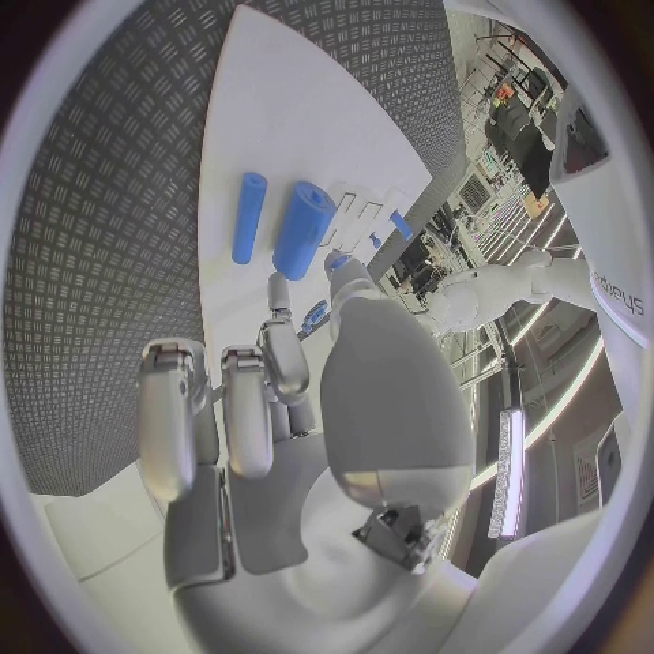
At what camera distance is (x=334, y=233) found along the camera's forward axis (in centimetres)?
18.6

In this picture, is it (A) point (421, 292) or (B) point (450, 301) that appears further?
(A) point (421, 292)

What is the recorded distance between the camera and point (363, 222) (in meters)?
0.235

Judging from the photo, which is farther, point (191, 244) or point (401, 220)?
point (401, 220)

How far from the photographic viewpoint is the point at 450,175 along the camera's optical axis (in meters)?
0.342

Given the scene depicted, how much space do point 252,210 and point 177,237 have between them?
0.049 metres

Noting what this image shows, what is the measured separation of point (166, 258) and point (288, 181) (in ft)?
0.297

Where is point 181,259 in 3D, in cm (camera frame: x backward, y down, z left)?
(-10.0, -3.6, 9.3)

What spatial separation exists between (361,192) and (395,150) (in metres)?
0.056

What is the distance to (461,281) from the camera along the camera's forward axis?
13.71 inches

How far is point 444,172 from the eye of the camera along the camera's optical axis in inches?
12.07

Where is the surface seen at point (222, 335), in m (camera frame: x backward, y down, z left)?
(-0.203, 0.009, 0.117)

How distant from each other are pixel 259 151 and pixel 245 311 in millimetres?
145

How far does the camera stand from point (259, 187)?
0.086 m

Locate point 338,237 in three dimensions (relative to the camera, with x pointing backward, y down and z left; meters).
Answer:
(-0.198, -0.080, -0.020)

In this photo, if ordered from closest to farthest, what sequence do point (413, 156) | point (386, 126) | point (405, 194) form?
point (386, 126)
point (413, 156)
point (405, 194)

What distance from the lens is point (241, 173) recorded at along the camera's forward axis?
3.39 inches

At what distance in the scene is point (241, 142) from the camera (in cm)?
7.2

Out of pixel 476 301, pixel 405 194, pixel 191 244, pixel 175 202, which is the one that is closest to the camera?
pixel 175 202

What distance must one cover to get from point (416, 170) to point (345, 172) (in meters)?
0.171

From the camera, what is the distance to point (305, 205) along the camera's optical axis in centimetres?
11.0

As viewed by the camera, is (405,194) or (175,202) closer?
(175,202)

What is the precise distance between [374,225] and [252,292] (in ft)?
0.666
